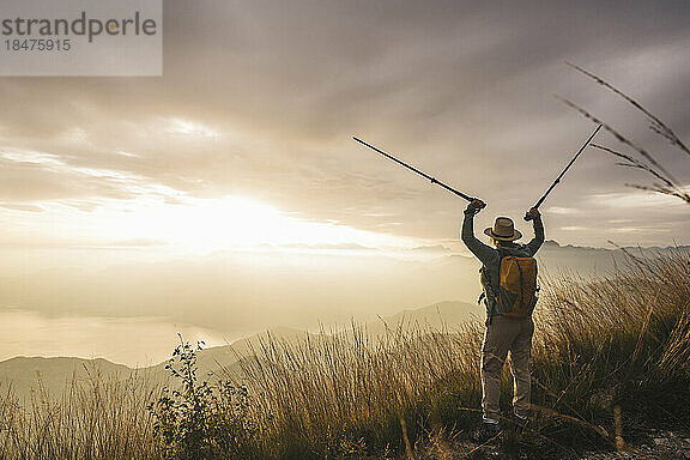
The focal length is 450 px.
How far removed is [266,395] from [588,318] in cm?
521

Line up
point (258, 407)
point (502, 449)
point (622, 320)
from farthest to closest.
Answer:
1. point (622, 320)
2. point (258, 407)
3. point (502, 449)

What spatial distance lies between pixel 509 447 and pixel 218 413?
3.25 metres

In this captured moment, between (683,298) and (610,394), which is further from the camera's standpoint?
(683,298)

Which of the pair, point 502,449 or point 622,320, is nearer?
point 502,449

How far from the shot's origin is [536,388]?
583 cm

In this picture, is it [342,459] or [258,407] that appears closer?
[342,459]

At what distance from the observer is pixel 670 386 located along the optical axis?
540 cm

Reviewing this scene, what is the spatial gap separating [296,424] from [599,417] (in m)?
3.50

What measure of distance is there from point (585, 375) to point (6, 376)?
747 centimetres

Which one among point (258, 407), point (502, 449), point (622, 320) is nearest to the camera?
point (502, 449)

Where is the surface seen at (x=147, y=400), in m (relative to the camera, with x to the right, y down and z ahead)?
(-2.43, 2.11, 5.58)

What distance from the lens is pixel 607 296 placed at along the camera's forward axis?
26.3 feet

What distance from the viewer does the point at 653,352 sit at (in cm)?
623

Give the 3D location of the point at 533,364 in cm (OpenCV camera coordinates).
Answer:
(261, 187, 632)

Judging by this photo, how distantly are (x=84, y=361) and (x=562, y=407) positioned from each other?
6039mm

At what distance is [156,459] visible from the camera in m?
5.22

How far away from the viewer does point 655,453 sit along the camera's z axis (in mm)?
4568

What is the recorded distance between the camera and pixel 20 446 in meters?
5.45

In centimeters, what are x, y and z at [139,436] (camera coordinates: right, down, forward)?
(-246, 247, 542)

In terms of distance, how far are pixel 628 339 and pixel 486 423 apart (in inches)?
125

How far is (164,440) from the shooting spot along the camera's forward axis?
5077mm

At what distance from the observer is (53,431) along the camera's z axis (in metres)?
5.43
